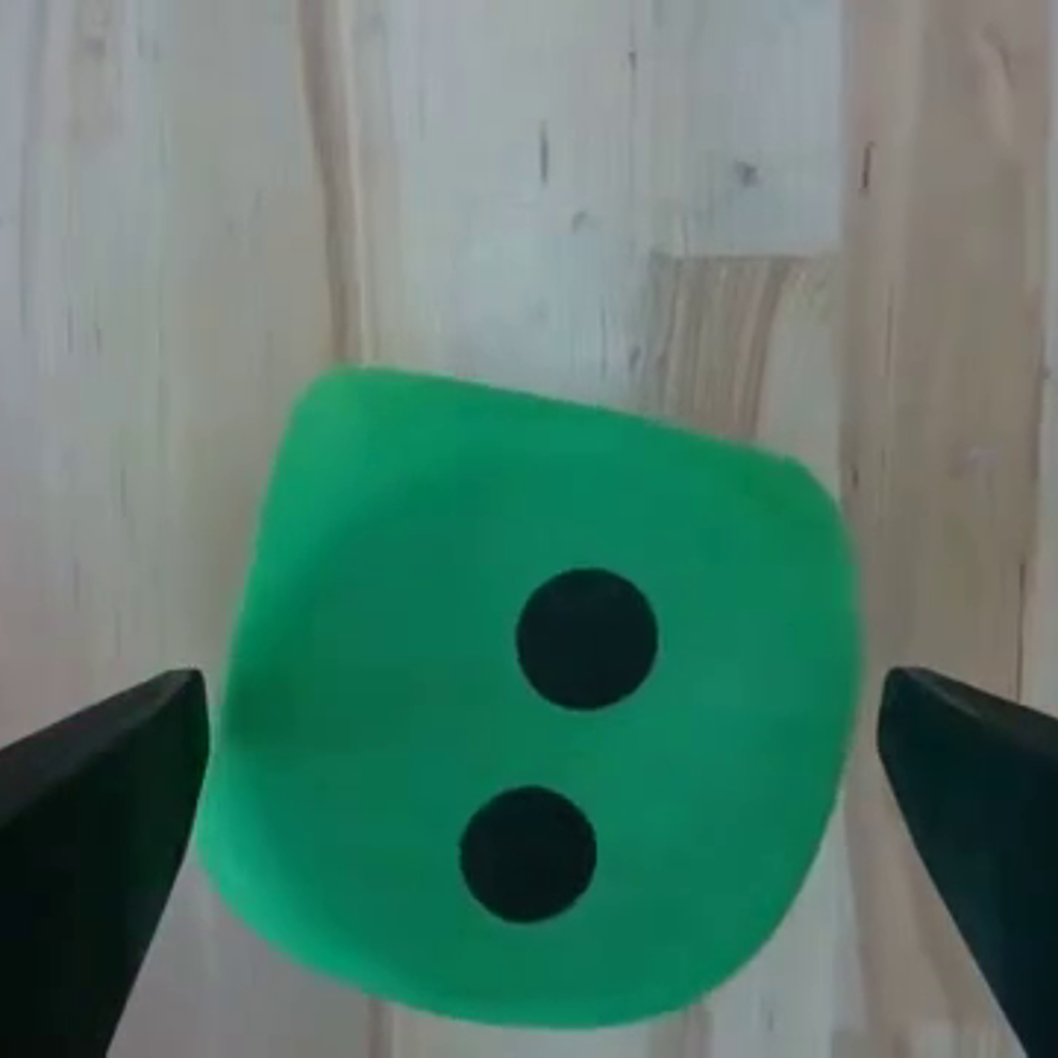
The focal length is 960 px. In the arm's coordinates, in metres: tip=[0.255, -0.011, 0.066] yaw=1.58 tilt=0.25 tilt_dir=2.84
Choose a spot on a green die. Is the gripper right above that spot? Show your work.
Green die: at (530, 736)
Where the gripper would land: (549, 700)
Gap right in the image: about -0.002 m
Gap up in the image: about -0.004 m
Image right, in the arm's axes = (cos(yaw), sin(yaw)) = (cos(1.58), sin(1.58)) = (-0.009, 1.000)
Image up, in the arm's axes = (-sin(yaw), cos(yaw)) = (-1.000, -0.009)
Move = gap right * image right + gap up * image up = -0.002 * (-0.009, 1.000) + (-0.004) * (-1.000, -0.009) = (0.004, -0.002) m
New position = tip + move = (0.255, -0.011) + (0.004, -0.002) = (0.259, -0.013) m
Length of the move = sqrt(0.004^2 + (-0.002)^2) = 0.004 m
Lined up (within 0.02 m)? 0.004 < 0.02, so yes
